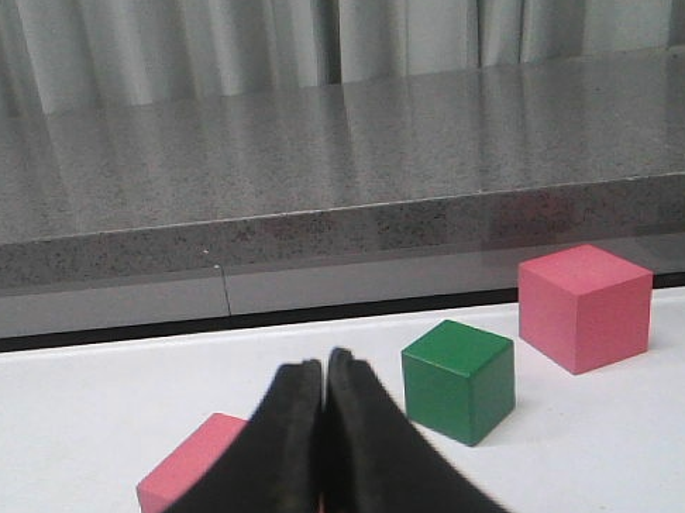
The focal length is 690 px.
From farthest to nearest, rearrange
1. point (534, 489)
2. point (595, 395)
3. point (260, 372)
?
point (260, 372), point (595, 395), point (534, 489)

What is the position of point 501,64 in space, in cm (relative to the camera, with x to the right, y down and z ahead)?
(25.6, -31.2, 112.7)

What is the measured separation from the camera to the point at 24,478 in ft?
1.386

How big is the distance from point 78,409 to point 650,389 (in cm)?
38.1

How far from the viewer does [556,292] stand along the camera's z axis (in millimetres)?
460

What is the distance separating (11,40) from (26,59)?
0.128 feet

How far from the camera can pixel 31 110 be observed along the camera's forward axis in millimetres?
1157

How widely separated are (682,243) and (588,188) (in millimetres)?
92

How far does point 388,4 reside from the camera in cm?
112.7

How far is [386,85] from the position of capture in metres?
1.055

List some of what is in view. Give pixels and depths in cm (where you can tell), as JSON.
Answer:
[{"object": "green cube", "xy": [457, 378], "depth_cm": 39.5}, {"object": "pink cube", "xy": [193, 470]}]

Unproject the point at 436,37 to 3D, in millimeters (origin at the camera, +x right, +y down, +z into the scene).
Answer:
(151, -353, 1118)

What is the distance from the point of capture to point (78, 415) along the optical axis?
1.571ft

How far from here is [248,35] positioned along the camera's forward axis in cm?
112.7

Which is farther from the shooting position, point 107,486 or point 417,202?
point 417,202

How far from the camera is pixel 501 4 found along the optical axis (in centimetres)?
109.0

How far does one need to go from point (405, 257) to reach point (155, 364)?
0.212 m

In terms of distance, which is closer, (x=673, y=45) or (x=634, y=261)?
(x=634, y=261)
